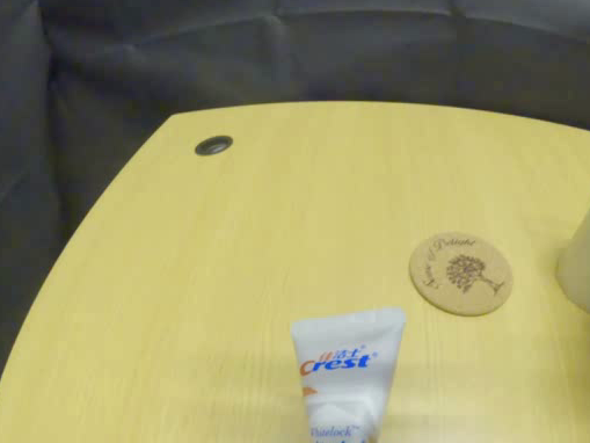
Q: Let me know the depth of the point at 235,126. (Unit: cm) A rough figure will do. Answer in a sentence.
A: The camera sees the point at 235,126 at a depth of 59 cm.
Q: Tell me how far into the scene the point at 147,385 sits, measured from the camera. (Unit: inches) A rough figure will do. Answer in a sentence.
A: The camera sees the point at 147,385 at a depth of 10 in.
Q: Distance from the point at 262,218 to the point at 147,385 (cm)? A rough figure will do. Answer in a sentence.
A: distance from the point at 147,385 to the point at 262,218 is roughly 22 cm
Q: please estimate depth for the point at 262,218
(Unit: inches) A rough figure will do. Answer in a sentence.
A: The point at 262,218 has a depth from the camera of 16 in.
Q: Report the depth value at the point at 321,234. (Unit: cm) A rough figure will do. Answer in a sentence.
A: Along the camera's viewing axis, the point at 321,234 is 37 cm out.
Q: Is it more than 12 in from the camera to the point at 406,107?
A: yes
